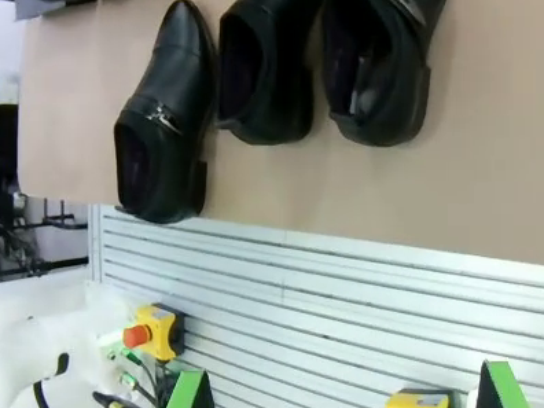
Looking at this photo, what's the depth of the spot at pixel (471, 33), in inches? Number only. 15.8
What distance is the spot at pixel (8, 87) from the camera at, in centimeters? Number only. 295.5
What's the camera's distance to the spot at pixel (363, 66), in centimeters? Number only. 43.0
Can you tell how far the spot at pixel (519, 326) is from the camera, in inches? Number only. 20.2
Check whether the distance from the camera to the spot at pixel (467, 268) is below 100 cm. yes
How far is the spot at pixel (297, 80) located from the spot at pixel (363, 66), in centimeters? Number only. 7.6
